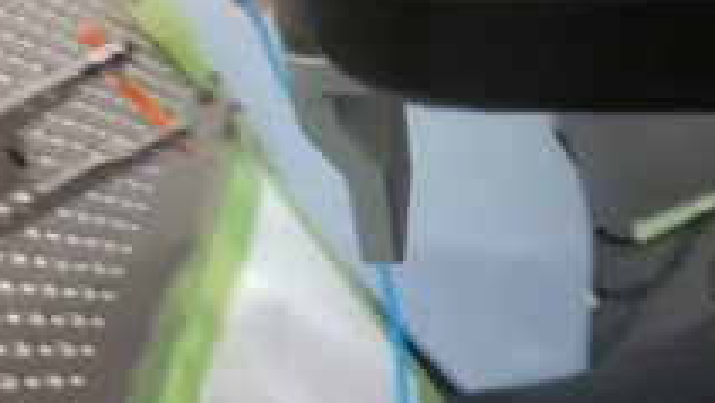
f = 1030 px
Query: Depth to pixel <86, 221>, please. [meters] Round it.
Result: About 0.54 m from the camera.
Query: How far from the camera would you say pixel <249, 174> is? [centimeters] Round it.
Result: I'd estimate 75 cm.
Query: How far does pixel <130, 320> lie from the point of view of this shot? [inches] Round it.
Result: Estimated at 21 in.
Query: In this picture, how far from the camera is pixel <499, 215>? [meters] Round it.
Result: It's roughly 1.12 m from the lens.
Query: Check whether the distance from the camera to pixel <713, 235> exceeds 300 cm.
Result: No.
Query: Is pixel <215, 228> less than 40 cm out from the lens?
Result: No.
